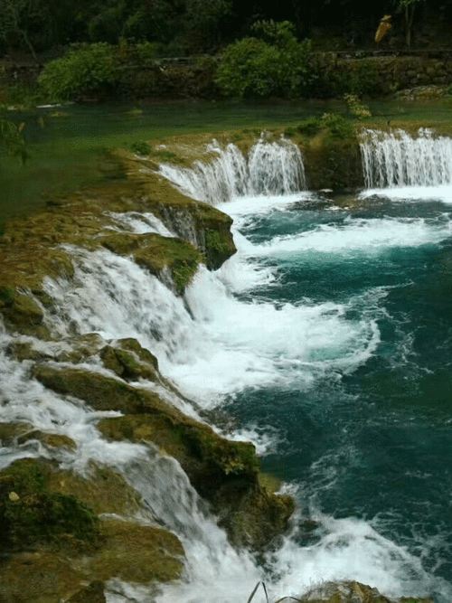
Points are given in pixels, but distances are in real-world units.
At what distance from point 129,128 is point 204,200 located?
5.69m

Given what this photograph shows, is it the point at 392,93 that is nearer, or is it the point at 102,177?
the point at 102,177

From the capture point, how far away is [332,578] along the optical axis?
20.4 ft

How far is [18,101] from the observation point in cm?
455

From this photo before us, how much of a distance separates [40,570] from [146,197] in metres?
8.18

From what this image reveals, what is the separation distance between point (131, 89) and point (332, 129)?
1326cm

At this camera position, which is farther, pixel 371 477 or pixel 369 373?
pixel 369 373

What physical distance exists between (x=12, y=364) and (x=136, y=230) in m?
4.30

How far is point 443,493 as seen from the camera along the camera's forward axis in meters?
7.29

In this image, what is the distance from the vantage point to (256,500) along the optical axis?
21.9 feet

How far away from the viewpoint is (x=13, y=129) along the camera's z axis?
4379 millimetres

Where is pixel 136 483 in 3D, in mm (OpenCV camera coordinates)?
(-710, 1448, 6262)

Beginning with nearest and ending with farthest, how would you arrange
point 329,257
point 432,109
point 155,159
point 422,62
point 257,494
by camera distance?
point 257,494 → point 329,257 → point 155,159 → point 432,109 → point 422,62

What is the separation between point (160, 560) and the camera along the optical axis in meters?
5.38

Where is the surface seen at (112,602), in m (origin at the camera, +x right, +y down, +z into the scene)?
(-0.70, 1.85, 4.83)

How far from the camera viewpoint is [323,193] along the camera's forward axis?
60.3 ft

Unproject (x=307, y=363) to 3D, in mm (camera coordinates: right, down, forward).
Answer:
(1005, 767, 9656)

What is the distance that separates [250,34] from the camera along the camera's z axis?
108 feet

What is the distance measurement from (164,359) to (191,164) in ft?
25.5

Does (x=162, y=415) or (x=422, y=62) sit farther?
(x=422, y=62)

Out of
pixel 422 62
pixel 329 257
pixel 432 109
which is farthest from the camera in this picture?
pixel 422 62

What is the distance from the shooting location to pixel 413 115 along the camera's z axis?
22.5m

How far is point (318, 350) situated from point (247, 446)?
11.1 feet
